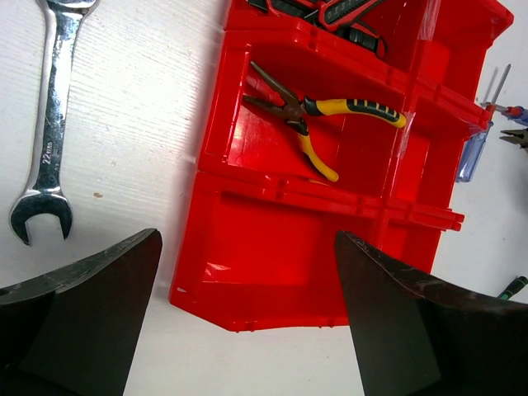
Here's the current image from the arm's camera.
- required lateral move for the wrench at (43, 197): left
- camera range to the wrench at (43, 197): 10 in
